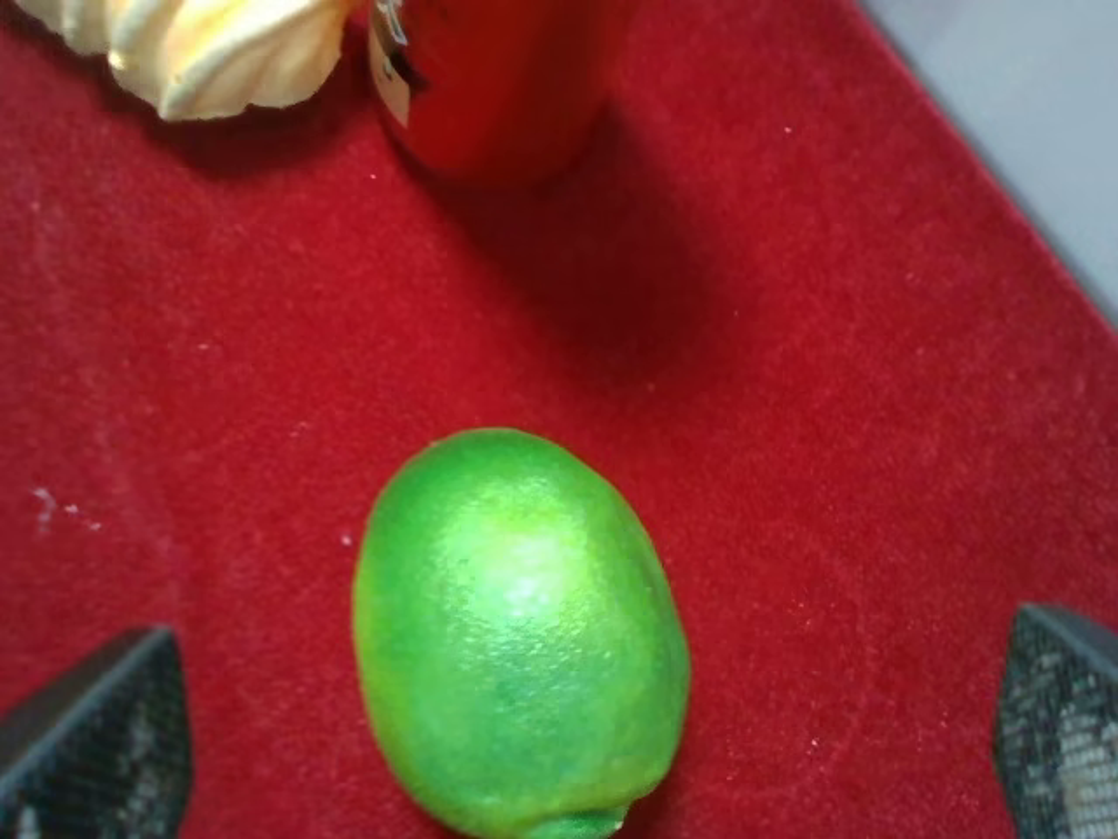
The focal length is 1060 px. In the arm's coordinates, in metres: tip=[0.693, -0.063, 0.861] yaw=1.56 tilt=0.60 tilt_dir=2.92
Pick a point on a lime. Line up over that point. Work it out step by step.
Lime: pixel (519, 631)
Where the gripper would land: (511, 666)
Offset right in the picture ≈ 0.001 m
Offset up in the picture ≈ 0.006 m
Picture right, in the arm's axes = (cos(yaw), sin(yaw)) = (cos(1.56), sin(1.56)) = (0.011, 1.000)
Picture up, in the arm's axes = (-sin(yaw), cos(yaw)) = (-1.000, 0.011)
Move = offset right × picture right + offset up × picture up = 0.001 × (0.011, 1.000) + 0.006 × (-1.000, 0.011) = (-0.006, 0.001) m
Target = tip + move = (0.693, -0.063) + (-0.006, 0.001) = (0.687, -0.062) m
Distance to move = √((-0.006)² + 0.001²) = 0.006 m
Lined up to begin with (within 0.02 m)? 0.006 < 0.02, so yes
